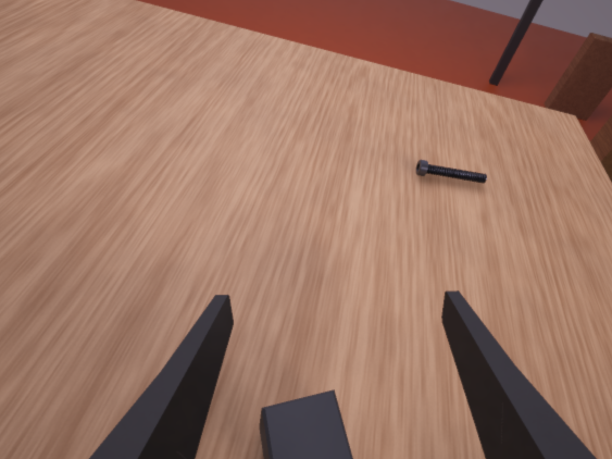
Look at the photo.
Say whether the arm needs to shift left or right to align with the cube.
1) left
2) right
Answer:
1
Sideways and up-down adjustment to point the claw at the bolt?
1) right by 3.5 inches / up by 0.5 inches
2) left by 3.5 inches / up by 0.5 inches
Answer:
1
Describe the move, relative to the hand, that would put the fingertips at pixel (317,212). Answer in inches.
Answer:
left by 0.5 inches / up by 0.1 inches / forward by 3.8 inches
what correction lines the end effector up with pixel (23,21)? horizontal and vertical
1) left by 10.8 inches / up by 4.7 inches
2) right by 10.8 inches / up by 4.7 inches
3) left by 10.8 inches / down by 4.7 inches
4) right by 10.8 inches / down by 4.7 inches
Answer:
1
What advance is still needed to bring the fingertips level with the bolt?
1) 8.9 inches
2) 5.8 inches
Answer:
2
